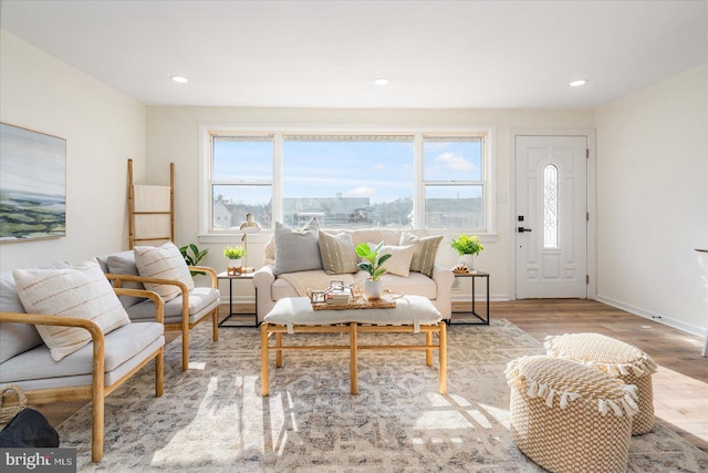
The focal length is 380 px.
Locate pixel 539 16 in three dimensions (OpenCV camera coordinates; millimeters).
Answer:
(1278, -1518, 2648)

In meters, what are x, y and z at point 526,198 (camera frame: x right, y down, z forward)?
(2.24, -0.49, 4.99)

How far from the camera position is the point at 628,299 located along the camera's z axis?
448 cm

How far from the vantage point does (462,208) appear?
5090 mm

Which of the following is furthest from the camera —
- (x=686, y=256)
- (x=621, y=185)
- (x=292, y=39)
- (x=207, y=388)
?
(x=621, y=185)

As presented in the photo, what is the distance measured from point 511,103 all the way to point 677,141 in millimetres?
1692

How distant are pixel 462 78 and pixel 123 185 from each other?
3873 mm

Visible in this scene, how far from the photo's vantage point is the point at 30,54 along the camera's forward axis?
305 centimetres

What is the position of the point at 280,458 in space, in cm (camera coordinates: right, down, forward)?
(-33, 100, 174)

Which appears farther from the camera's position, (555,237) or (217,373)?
(555,237)

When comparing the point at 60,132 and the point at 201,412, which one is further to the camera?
the point at 60,132

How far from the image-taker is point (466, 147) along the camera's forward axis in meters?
5.10

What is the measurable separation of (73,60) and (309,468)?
12.5 feet

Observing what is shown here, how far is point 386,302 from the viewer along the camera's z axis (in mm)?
2504

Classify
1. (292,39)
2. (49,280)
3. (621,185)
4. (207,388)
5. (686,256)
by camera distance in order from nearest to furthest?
(49,280) → (207,388) → (292,39) → (686,256) → (621,185)

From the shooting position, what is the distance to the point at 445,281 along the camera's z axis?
3672 millimetres

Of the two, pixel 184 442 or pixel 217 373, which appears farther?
pixel 217 373

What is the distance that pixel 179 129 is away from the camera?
4.77 m

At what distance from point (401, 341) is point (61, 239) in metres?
3.16

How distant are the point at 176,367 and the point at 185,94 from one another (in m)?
3.01

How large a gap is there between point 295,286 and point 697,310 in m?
3.79

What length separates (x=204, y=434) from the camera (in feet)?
6.31

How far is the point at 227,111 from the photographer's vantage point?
15.8 feet
